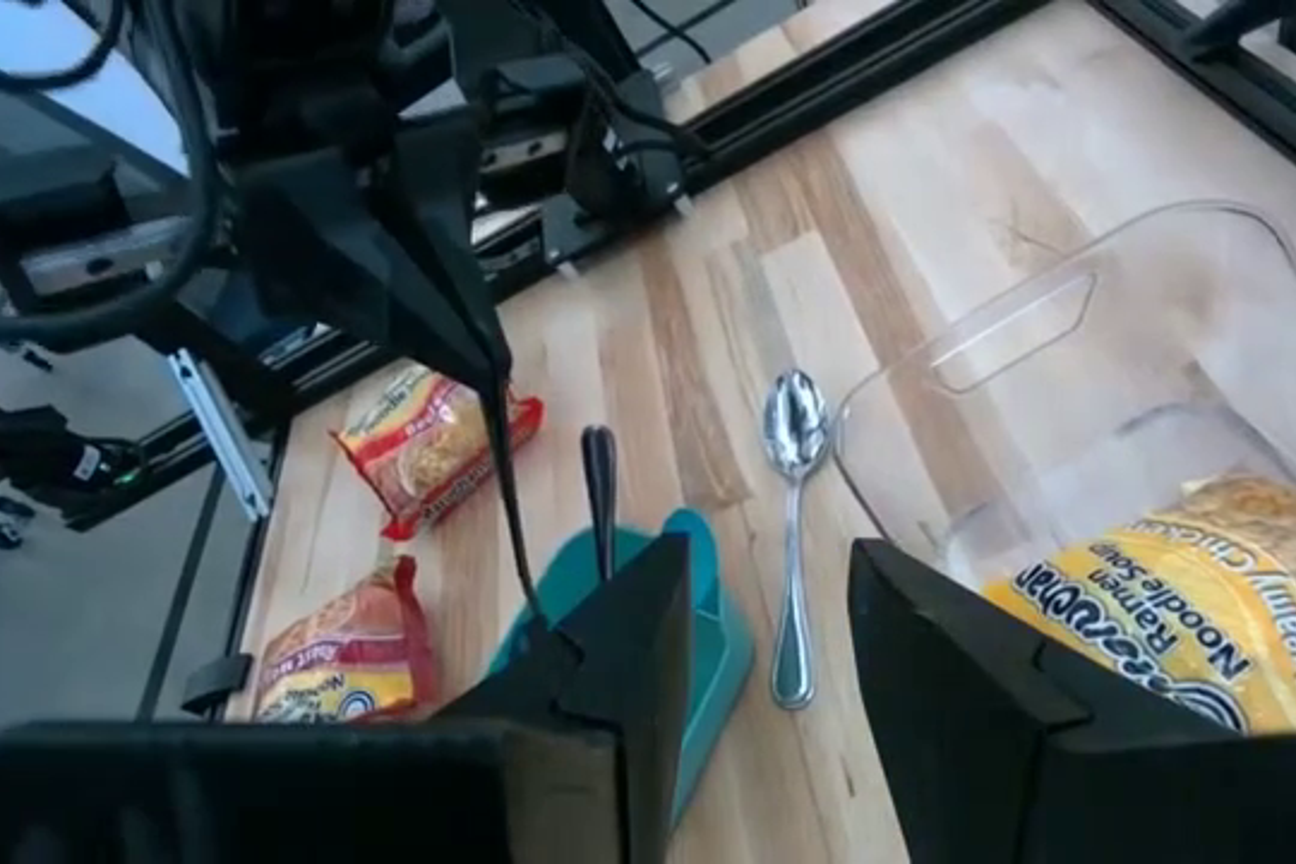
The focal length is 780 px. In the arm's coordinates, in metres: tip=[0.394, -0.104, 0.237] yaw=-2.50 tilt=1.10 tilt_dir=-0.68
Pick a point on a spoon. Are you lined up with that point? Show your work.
Spoon: at (793, 406)
Going straight down, the gripper lands: below the picture
Gap right in the picture ≈ -0.062 m
Gap up in the picture ≈ 0.227 m
Picture right, in the arm's axes = (cos(yaw), sin(yaw)) = (cos(-2.50), sin(-2.50)) = (-0.801, -0.598)
Picture up, in the arm's axes = (-sin(yaw), cos(yaw)) = (0.598, -0.801)
Move = gap right * picture right + gap up * picture up = -0.062 * (-0.801, -0.598) + 0.227 * (0.598, -0.801) = (0.185, -0.145) m
Goal = tip + move = (0.394, -0.104) + (0.185, -0.145) = (0.579, -0.249) m
Distance to move = sqrt(0.185^2 + (-0.145)^2) = 0.235 m
Lined up (within 0.02 m)? 0.235 >= 0.02, so no
